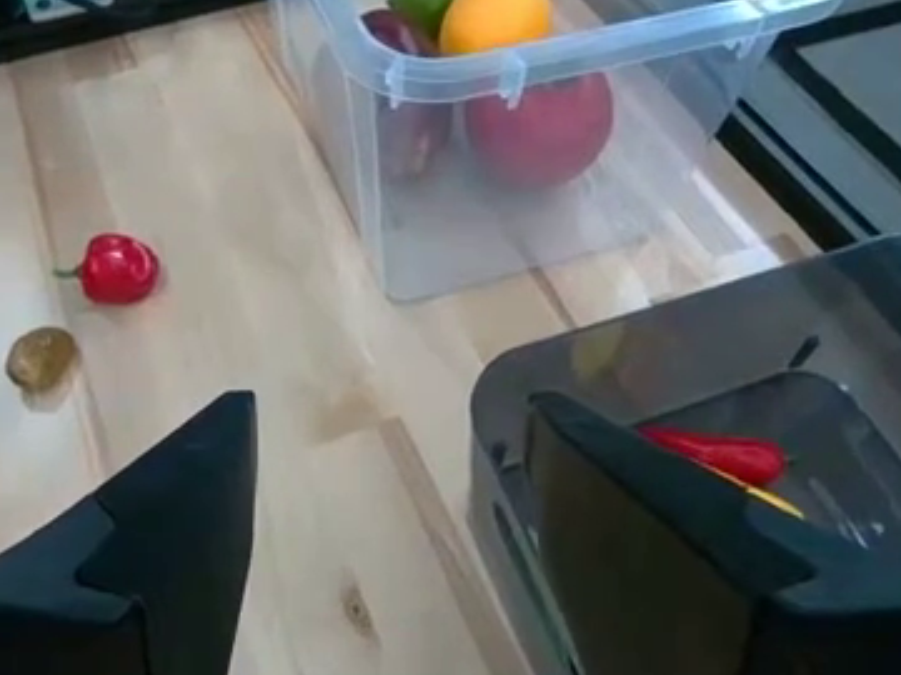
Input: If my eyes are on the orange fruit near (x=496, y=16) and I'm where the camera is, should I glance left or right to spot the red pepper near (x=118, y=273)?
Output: left
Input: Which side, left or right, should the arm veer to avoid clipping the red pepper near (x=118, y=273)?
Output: right
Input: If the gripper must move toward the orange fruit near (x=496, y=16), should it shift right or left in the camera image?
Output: right
